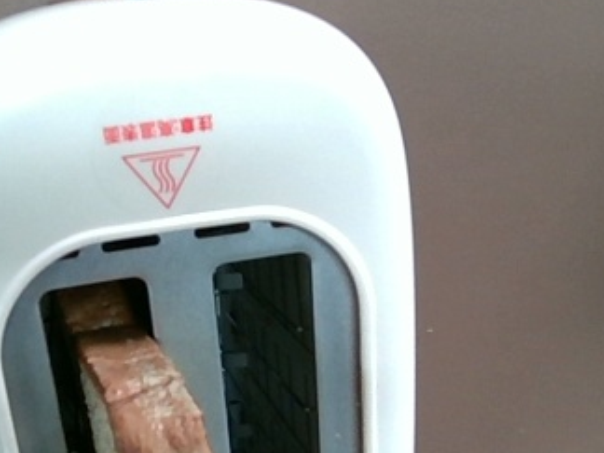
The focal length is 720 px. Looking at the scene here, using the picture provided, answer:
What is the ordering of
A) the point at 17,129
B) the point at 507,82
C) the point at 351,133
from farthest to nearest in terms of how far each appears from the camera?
the point at 507,82
the point at 351,133
the point at 17,129

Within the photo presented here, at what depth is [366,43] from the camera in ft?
1.116

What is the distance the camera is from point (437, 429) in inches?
15.80

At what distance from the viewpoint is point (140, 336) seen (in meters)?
0.164

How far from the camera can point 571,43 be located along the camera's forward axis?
37.2 cm

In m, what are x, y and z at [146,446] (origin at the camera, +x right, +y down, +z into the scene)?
(-0.029, 0.041, 0.131)

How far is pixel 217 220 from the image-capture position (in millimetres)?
167

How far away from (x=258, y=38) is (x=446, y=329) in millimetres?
259

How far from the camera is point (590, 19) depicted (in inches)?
14.64

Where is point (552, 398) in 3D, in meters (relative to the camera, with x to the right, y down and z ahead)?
(0.144, 0.099, 0.420)

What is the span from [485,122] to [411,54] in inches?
2.04

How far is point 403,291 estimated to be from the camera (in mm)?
188

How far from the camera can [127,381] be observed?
14.5 centimetres

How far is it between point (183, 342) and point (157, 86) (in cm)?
6.1

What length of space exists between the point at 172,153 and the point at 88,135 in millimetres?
18

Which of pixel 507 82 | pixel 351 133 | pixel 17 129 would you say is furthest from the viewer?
pixel 507 82

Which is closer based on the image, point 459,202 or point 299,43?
point 299,43

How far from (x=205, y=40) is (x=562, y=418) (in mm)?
352

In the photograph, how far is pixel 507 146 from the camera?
0.374 m

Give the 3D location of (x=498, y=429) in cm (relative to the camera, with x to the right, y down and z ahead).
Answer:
(11.2, 11.7, 41.4)

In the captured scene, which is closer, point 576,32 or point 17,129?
point 17,129

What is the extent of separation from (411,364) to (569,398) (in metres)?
0.268

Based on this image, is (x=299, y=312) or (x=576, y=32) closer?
(x=299, y=312)
